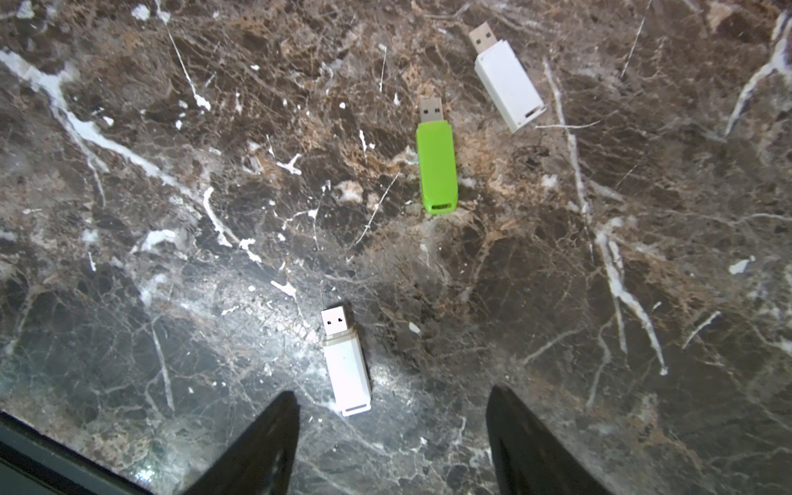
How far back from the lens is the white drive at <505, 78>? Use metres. Roughly 0.143 m from the viewpoint.
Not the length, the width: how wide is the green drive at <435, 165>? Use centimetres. That'd be about 1.9 cm.
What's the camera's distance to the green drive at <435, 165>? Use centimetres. Roughly 14.3 cm from the viewpoint.
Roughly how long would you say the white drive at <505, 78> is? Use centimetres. I'd put the white drive at <505, 78> at 5.4 cm.
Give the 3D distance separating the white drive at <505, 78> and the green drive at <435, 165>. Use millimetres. 56 mm or so.
